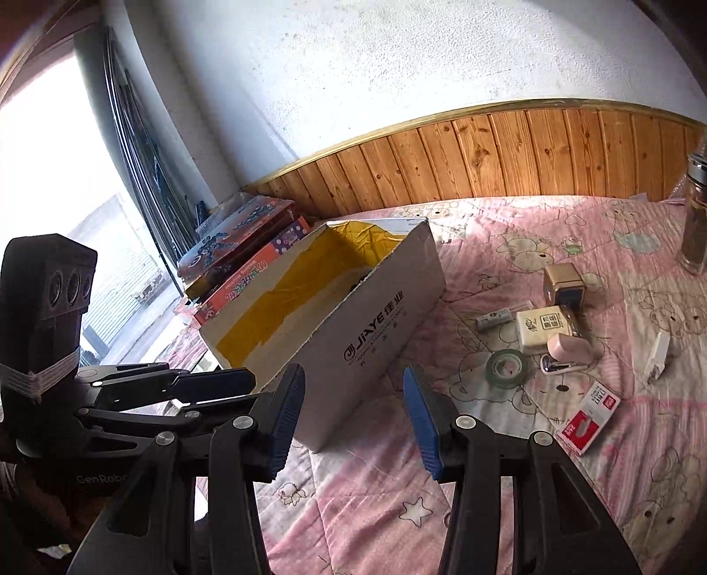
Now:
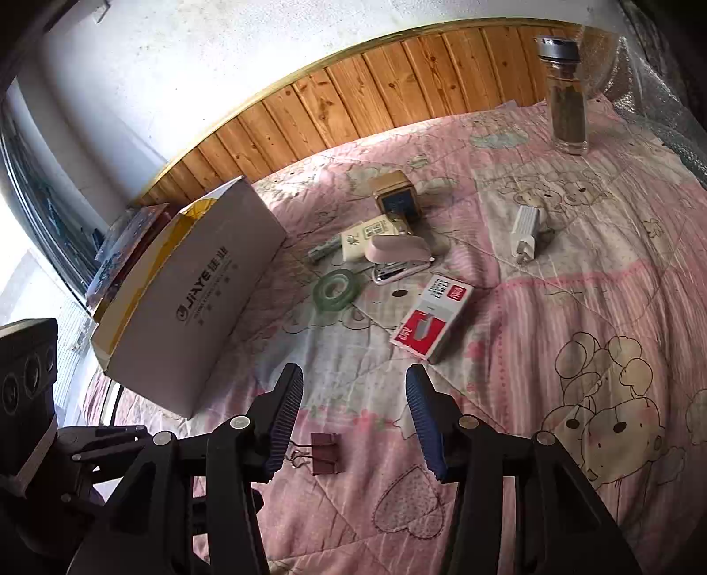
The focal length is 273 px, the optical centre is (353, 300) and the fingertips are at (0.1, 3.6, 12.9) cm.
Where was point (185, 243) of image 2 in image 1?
[371, 280]
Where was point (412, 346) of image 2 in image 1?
[573, 441]
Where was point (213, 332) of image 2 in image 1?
[368, 375]
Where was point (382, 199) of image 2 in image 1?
[559, 292]
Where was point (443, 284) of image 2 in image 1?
[601, 392]
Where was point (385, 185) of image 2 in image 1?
[564, 278]
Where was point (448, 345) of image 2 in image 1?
[592, 443]
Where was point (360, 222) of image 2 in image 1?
[532, 304]
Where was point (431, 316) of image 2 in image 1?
[589, 418]
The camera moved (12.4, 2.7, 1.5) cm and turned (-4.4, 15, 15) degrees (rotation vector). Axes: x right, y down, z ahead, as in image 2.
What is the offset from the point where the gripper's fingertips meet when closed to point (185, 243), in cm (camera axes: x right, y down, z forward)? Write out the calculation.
In image 1: (371, 280)
Lens distortion: too large to triangulate
Depth by eye ~ 25.5 cm
Right of the camera ~ -18.5 cm
Down from the camera ~ -6.2 cm
From the fingertips = (right, down, depth) - fingertips = (-18.5, -6.2, 25.5) - (0.1, 3.6, 12.9) = (-18.6, -9.8, 12.6) cm
Would the fingertips close on that exact spot? no
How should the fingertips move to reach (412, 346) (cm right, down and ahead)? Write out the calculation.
In image 1: (573, 441)
Lens distortion: too large to triangulate
Depth by eye ~ 18.9 cm
Right of the camera ~ 4.2 cm
Down from the camera ~ 3.3 cm
From the fingertips = (right, down, depth) - fingertips = (4.2, 3.3, 18.9) - (0.1, 3.6, 12.9) = (4.1, -0.3, 6.0) cm
Would the fingertips close on that exact spot? no
